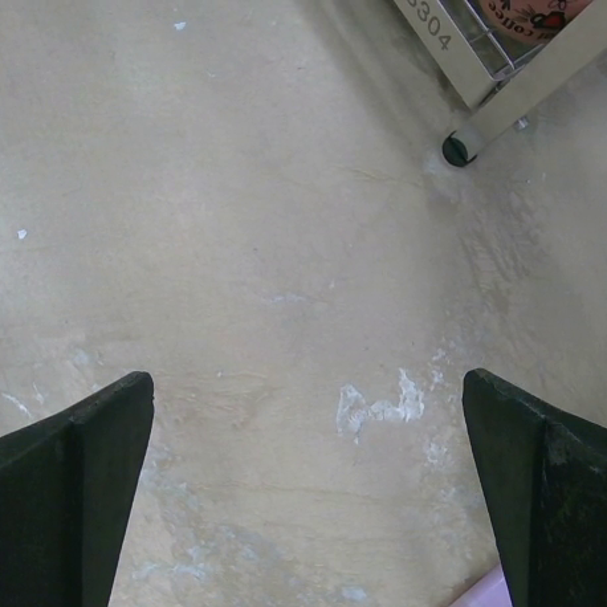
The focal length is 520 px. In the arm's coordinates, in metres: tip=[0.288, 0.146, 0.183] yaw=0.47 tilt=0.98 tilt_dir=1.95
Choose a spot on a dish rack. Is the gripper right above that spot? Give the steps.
Dish rack: at (501, 76)
Where the gripper would land: (271, 374)
Gap right in the image ≈ 0.119 m
Gap up in the image ≈ 0.159 m
Image right, in the arm's axes = (cos(yaw), sin(yaw)) = (cos(0.47), sin(0.47)) = (0.892, 0.453)
Image up, in the arm's axes = (-sin(yaw), cos(yaw)) = (-0.453, 0.892)
Move = gap right × image right + gap up × image up = 0.119 × (0.892, 0.453) + 0.159 × (-0.453, 0.892) = (0.034, 0.196) m
Target = tip + move = (0.288, 0.146) + (0.034, 0.196) = (0.322, 0.342) m
Length of the move = √(0.034² + 0.196²) = 0.199 m
Lined up (within 0.02 m)? 0.199 ≥ 0.02, so no
